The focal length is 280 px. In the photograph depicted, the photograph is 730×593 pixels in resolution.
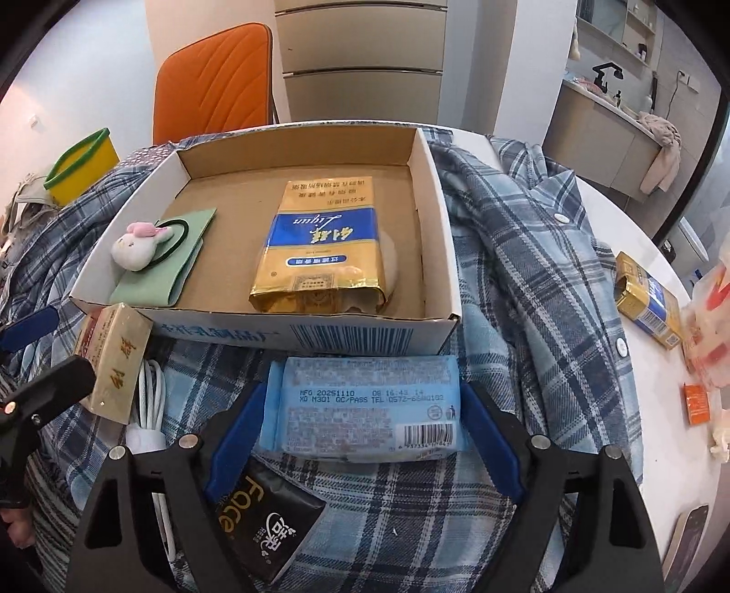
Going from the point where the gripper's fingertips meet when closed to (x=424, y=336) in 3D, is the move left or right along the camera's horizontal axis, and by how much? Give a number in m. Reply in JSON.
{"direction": "right", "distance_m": 0.023}

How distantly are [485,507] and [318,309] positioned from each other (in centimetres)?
11.6

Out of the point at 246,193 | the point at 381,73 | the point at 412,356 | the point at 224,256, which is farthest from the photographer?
the point at 381,73

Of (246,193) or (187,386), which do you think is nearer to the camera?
(187,386)

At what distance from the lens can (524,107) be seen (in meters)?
0.727

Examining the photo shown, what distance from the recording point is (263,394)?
9.8 centimetres

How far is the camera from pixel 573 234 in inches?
6.05

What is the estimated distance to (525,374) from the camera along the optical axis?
119mm

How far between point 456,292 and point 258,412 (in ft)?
0.288

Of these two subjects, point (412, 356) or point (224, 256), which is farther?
point (224, 256)

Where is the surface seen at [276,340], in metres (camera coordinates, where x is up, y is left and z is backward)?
(-0.015, 0.040, -0.123)

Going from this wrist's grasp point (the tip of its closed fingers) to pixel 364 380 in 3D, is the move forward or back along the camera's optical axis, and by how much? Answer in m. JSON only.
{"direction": "back", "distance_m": 0.021}

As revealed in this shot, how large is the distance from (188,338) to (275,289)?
70 millimetres

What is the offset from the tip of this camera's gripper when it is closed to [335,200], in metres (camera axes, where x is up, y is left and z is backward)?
(0.094, 0.017, -0.014)

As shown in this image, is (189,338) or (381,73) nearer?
(189,338)

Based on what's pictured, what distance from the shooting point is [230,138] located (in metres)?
0.204

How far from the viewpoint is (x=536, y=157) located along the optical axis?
229mm

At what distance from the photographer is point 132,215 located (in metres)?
0.167

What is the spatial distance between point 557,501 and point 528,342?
9.4 cm

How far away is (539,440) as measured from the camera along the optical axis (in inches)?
2.61

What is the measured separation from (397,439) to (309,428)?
0.033m

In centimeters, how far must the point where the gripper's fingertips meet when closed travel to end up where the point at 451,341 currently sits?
4.8

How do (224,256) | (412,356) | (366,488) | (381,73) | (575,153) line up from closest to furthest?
(366,488), (412,356), (224,256), (381,73), (575,153)

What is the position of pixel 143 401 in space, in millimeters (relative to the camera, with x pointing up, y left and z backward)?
(-47, 110, -101)

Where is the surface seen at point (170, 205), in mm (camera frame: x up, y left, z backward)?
(99, 189, -212)

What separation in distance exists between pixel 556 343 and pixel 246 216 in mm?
219

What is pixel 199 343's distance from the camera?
0.141 m
